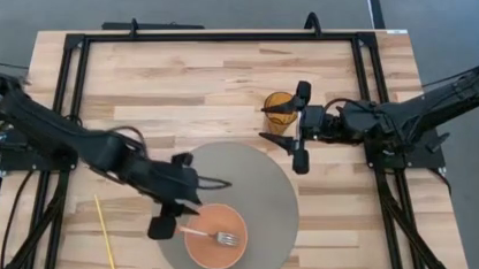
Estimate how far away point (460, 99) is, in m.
0.70
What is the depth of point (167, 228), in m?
0.70
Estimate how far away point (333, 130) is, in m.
0.74
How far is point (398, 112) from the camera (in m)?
0.74
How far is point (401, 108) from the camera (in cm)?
73.8
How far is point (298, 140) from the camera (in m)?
0.76
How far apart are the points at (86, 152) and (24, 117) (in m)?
0.12
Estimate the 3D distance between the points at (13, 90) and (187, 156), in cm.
35.6
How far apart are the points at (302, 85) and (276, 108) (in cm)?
7.2
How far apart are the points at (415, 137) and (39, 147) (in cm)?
90.1
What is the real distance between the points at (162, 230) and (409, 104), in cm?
54.5
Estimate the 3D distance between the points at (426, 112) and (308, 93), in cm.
22.9
